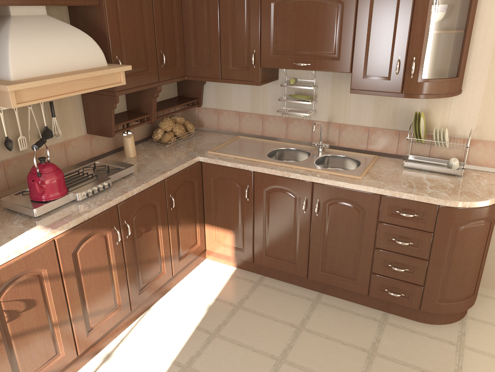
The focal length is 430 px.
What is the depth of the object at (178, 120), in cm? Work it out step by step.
Edges: (169, 116), (185, 121)
Physical size ≈ 12.5 cm
Apparent size = √((185 − 169)² + (121 − 116)²) = 17 px
Distance from the camera = focal length × physical size ÷ apparent size = 430 × 12.5 ÷ 17 = 316.2 cm
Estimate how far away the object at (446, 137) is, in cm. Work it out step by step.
Edges: (445, 128), (447, 148)
Physical size ≈ 12.1 cm
Apparent size = √((447 − 445)² + (148 − 128)²) = 20 px
Distance from the camera = focal length × physical size ÷ apparent size = 430 × 12.1 ÷ 20 = 260.1 cm
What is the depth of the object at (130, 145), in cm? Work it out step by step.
Edges: (126, 131), (131, 157)
Physical size ≈ 18.5 cm
Apparent size = √((131 − 126)² + (157 − 131)²) = 26 px
Distance from the camera = focal length × physical size ÷ apparent size = 430 × 18.5 ÷ 26 = 306.0 cm
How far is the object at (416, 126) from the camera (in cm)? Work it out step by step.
Edges: (417, 111), (416, 139)
Physical size ≈ 17.1 cm
Apparent size = √((417 − 416)² + (139 − 111)²) = 28 px
Distance from the camera = focal length × physical size ÷ apparent size = 430 × 17.1 ÷ 28 = 262.6 cm
